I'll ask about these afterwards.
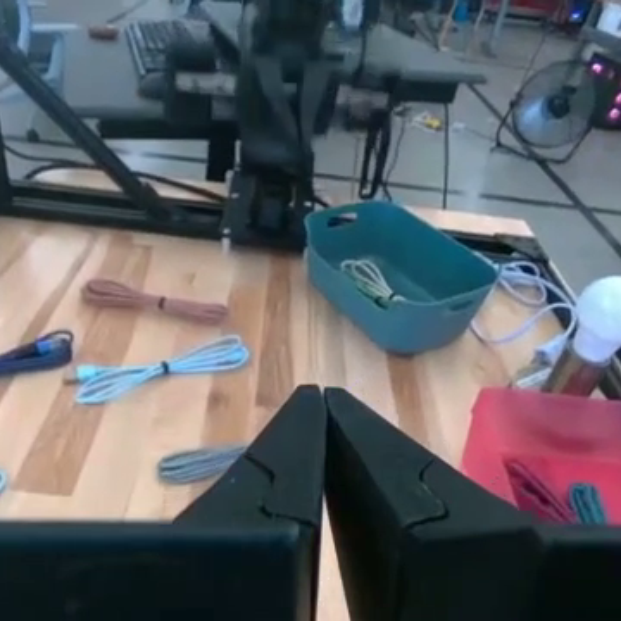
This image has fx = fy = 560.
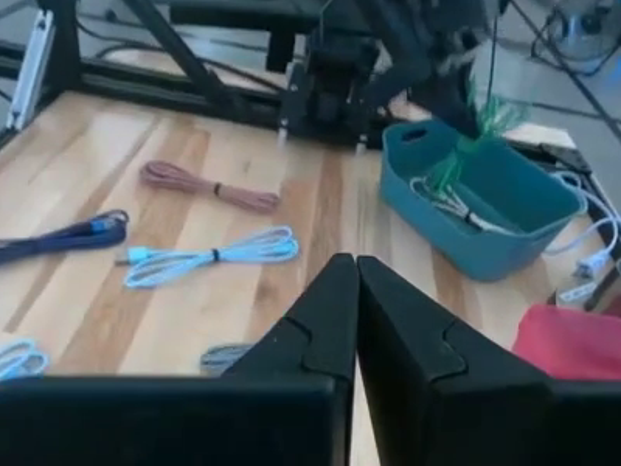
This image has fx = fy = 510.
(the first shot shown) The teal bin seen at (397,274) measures 212 mm across.
